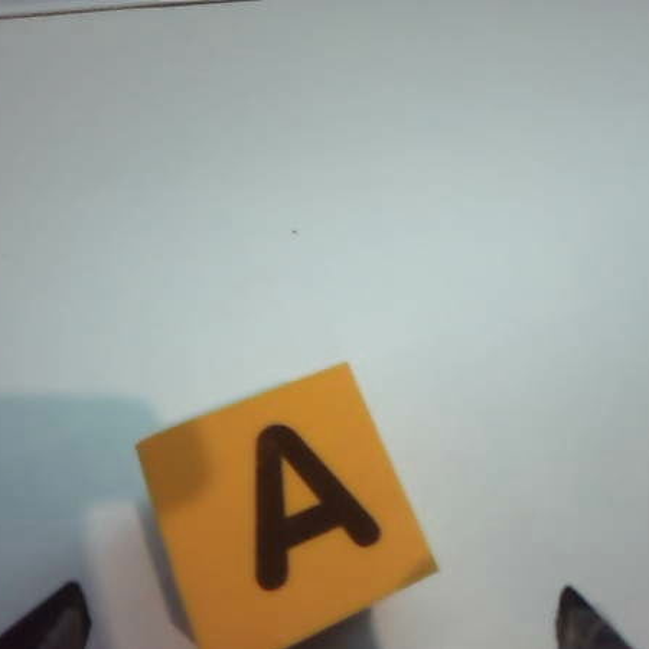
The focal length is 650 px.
The yellow letter block at pixel (286,518) sits 41 millimetres from the gripper's fingertips.
